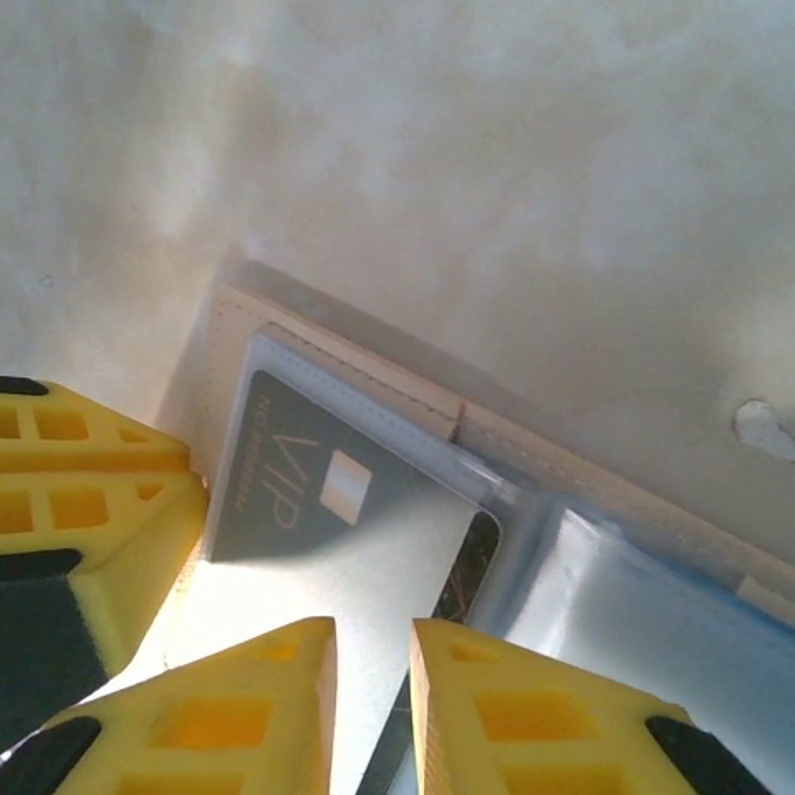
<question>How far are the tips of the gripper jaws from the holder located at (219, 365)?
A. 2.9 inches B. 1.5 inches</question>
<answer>A</answer>
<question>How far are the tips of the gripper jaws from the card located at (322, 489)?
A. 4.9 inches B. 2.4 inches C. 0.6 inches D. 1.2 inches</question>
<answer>D</answer>
